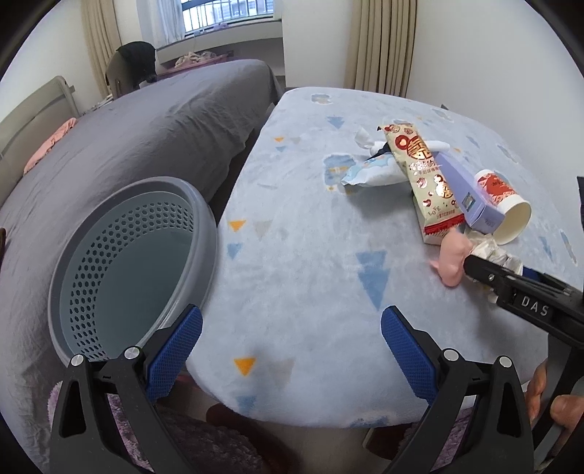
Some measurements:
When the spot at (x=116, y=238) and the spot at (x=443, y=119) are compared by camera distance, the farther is the spot at (x=443, y=119).
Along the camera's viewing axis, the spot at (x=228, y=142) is 65 cm out.
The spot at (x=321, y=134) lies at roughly 33 cm from the camera.
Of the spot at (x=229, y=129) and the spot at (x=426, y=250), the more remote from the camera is the spot at (x=229, y=129).
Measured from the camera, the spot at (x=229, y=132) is 64 cm away.
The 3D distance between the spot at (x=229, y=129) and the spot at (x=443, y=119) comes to 64 cm.
